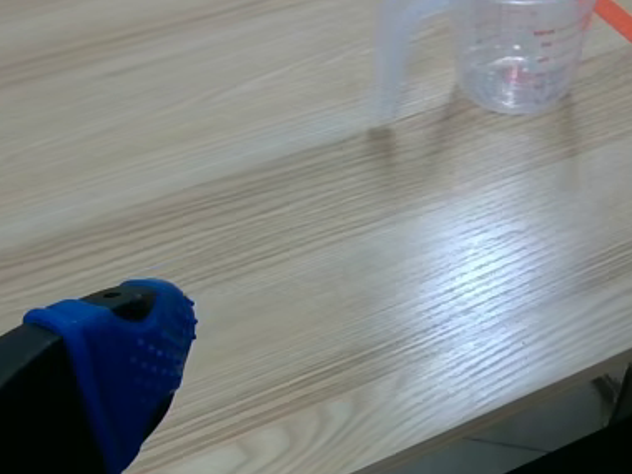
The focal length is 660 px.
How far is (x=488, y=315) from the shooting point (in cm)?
31.3

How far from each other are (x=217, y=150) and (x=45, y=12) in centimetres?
23.5

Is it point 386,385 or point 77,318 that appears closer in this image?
point 77,318

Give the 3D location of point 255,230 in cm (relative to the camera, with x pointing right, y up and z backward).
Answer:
(-3.3, 0.3, -37.0)

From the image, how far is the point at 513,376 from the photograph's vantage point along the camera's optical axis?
0.289m

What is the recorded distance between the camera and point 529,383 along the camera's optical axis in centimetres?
28.5

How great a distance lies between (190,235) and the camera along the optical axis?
375 millimetres

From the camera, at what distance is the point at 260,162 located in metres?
0.406

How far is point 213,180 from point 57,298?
10.8 centimetres

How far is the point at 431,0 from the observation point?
1.191 feet

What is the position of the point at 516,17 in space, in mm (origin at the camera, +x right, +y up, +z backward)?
(106, 116, -342)

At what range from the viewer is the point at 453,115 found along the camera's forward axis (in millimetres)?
411

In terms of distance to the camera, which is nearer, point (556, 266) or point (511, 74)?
point (556, 266)

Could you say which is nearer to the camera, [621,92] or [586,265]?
[586,265]

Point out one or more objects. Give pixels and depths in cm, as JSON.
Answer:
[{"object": "measuring cup", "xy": [516, 19], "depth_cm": 34.3}]

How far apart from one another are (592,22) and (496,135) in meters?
0.143

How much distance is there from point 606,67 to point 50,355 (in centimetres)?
42.6

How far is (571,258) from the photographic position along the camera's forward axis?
32.7 centimetres
